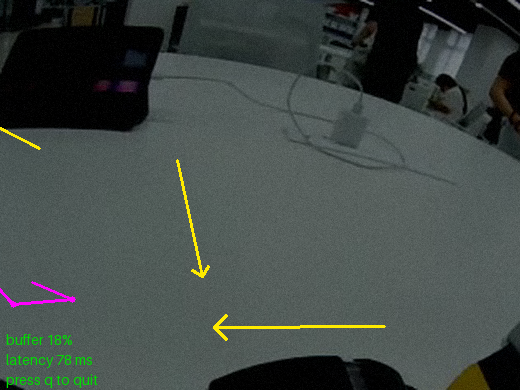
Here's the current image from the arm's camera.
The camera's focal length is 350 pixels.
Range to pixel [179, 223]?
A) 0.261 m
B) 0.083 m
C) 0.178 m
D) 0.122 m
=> A) 0.261 m
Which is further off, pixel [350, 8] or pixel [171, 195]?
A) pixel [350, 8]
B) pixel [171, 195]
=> A) pixel [350, 8]
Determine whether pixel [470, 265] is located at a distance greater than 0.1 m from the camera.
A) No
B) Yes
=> B) Yes
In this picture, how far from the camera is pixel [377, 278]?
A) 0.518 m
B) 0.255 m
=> B) 0.255 m
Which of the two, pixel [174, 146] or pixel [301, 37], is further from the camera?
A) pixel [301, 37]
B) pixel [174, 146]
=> A) pixel [301, 37]
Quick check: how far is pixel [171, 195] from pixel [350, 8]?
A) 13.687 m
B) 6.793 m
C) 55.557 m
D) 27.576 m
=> B) 6.793 m
